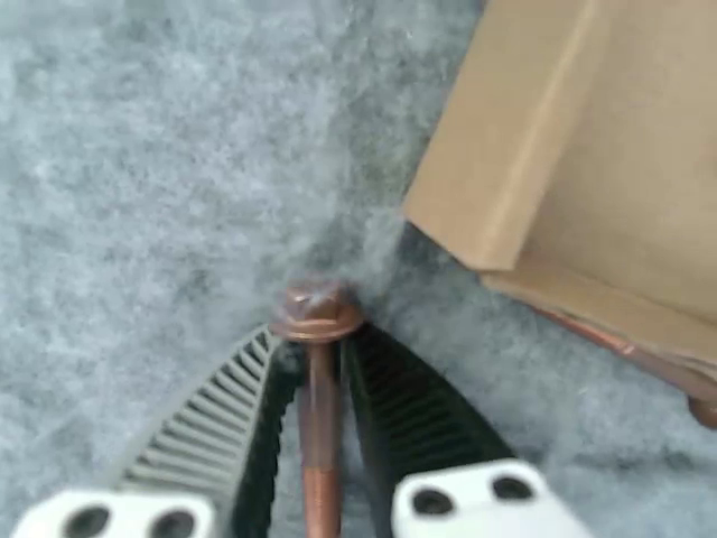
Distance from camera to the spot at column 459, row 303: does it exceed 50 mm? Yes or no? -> yes
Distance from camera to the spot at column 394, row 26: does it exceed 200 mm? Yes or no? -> no
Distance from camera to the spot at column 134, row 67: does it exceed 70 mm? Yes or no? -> yes
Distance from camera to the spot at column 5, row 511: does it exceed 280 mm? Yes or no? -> no
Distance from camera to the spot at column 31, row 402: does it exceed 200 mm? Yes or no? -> no
